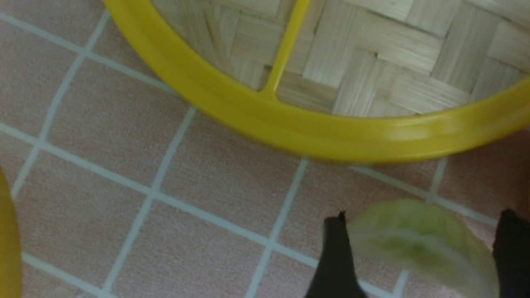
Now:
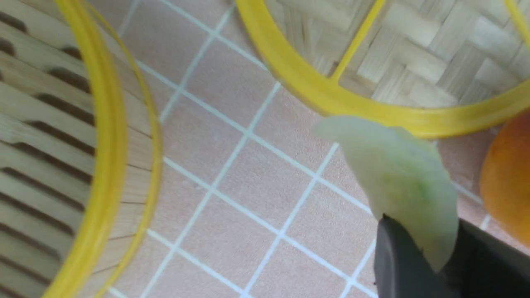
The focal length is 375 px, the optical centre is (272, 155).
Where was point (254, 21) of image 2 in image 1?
[129, 20]
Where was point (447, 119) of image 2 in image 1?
[457, 125]
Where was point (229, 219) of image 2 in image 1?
out of view
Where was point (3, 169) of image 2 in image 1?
out of view
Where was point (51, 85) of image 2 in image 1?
out of view
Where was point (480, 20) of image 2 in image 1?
out of view
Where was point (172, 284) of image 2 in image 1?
out of view
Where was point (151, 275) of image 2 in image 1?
out of view
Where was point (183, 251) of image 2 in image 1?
out of view
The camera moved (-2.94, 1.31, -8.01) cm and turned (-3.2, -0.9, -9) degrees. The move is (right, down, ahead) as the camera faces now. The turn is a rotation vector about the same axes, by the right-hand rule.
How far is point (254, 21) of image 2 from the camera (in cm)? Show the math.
Same point in image 1: (129, 20)
Lens distortion: small
Corrected for the turn = (129, 20) rotated by (3.2, 0.9, 9) degrees = (157, -24)
Parallax in x = 157 − 254 = -97 px
Pixels from centre = 157 − 272 = -115 px
Depth = (focal length × move right − pixels from centre × move ahead) / parallax = (375 × (-2.94) − (-115) × (-8.01)) / (-97) = (-1102.5 − 921.15) / (-97) = -2023.65 / (-97) = 20.9 cm
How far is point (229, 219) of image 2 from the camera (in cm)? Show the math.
Same point in image 1: out of view, so can't triangulate
Depth by eye ≈ 21.9 cm
